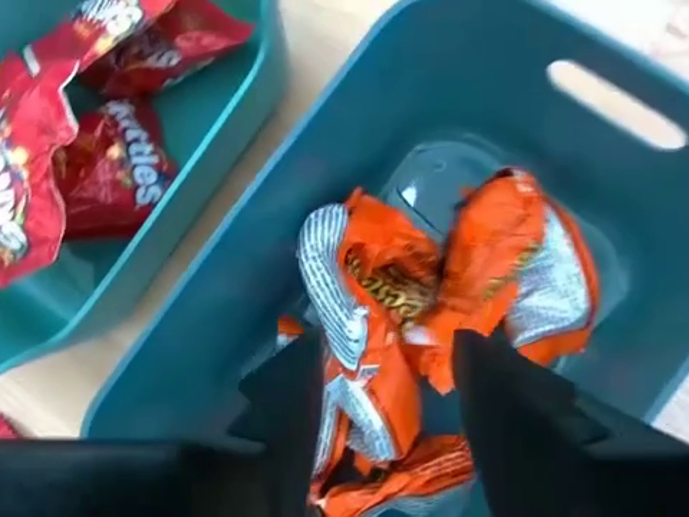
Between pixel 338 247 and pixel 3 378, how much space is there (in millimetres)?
193

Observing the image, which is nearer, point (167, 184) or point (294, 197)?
point (294, 197)

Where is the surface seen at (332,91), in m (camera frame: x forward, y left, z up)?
(0.137, 0.004, 0.049)

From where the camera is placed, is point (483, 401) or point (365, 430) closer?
point (483, 401)

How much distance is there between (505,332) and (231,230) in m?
0.114

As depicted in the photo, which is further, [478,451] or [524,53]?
[524,53]

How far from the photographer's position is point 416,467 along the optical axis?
175 millimetres

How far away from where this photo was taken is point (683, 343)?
14.7cm

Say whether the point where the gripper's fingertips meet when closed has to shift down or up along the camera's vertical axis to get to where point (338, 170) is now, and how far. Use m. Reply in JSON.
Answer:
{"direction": "up", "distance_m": 0.051}

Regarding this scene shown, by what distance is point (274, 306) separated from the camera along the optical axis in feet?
0.653

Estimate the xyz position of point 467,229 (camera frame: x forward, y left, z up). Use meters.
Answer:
(0.171, -0.045, 0.011)

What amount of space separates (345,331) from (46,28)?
0.210m

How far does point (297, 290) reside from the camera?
0.203m

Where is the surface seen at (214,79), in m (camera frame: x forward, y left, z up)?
(0.223, 0.063, 0.086)

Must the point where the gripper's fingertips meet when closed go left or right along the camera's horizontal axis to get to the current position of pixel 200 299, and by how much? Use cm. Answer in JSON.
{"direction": "left", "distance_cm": 5.7}

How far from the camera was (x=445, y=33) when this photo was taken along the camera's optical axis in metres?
0.148

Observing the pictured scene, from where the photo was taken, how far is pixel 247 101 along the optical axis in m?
0.180

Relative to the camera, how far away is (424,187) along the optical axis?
205 millimetres

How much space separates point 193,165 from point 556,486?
15.3 centimetres

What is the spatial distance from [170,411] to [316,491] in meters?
0.063

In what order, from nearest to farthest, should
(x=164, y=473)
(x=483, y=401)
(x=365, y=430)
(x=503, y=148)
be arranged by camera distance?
1. (x=164, y=473)
2. (x=483, y=401)
3. (x=365, y=430)
4. (x=503, y=148)

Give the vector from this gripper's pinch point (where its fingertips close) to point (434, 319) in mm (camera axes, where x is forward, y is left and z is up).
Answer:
(57, -21, -3)

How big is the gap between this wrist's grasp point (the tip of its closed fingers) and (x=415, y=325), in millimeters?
62

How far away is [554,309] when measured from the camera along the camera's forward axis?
0.176 m

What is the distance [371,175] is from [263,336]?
84mm

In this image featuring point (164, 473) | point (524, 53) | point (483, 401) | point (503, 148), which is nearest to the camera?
point (164, 473)

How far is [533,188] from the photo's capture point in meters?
0.173
